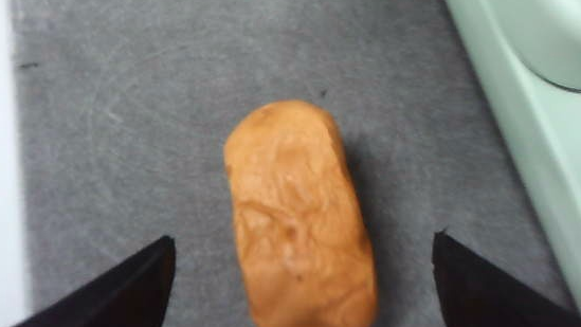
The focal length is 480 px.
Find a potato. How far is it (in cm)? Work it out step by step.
Pixel: (303, 246)
Edges: (236, 239), (359, 212)
Apparent span = √((359 − 236)² + (239 − 212)²) = 126 px
Physical span ≈ 4.4 cm
Depth = focal length × physical span / apparent span = 480 × 4.4 / 126 = 16.8 cm
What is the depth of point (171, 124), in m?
0.227
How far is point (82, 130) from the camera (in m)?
0.224
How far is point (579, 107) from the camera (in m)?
0.176
